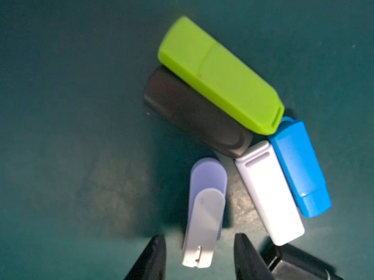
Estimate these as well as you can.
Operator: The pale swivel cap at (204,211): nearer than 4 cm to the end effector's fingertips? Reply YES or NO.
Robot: YES
